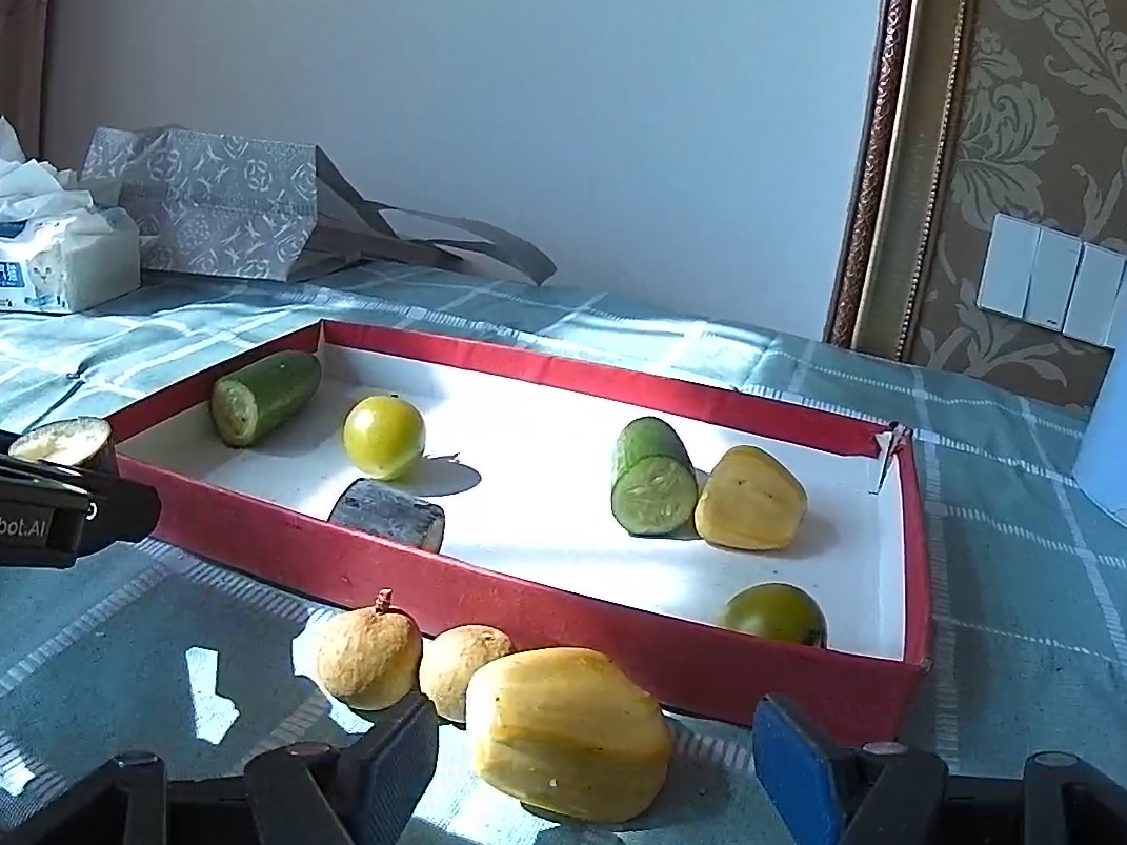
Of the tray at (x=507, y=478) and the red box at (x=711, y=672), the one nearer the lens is the red box.
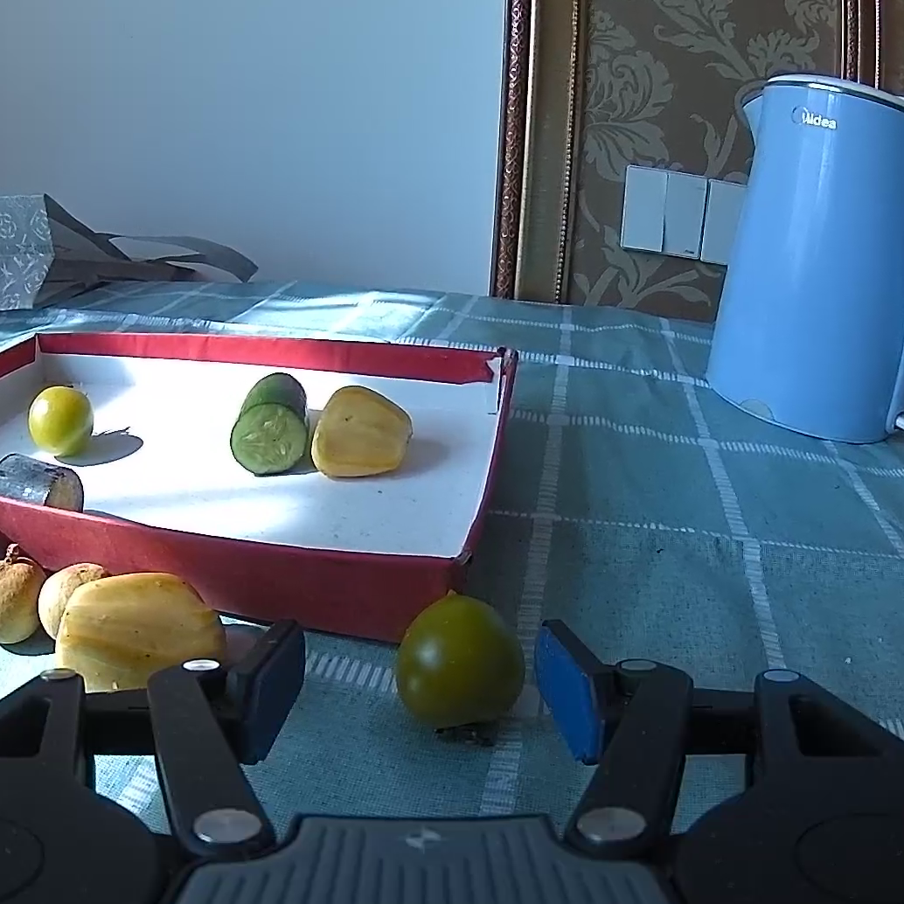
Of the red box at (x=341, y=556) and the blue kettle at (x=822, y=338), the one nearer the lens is the red box.
